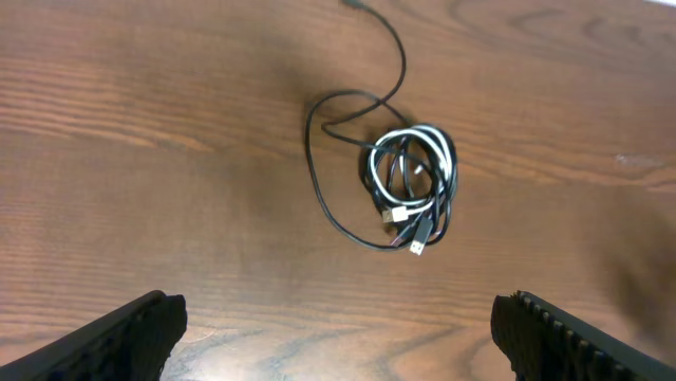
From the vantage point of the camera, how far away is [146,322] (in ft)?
0.26

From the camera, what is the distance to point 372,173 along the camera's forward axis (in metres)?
0.38

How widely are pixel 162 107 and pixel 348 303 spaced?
29.1cm

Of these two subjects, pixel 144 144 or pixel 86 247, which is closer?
pixel 86 247

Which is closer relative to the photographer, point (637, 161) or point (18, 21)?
point (18, 21)

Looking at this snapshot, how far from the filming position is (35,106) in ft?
1.12

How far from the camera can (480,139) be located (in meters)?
0.45

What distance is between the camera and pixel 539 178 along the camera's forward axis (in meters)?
0.45

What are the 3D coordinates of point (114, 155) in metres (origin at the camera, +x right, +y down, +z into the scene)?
(-0.231, -0.037, 0.348)

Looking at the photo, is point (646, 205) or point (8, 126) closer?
point (8, 126)

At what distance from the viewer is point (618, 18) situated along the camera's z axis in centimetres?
55.6

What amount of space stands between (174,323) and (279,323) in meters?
0.27

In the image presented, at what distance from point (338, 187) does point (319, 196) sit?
0.082ft

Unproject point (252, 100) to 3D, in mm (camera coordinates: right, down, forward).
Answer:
(-101, -104, 393)

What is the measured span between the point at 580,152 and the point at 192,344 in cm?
54.0

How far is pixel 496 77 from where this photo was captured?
475 mm

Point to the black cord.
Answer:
(318, 181)

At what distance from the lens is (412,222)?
1.171 ft
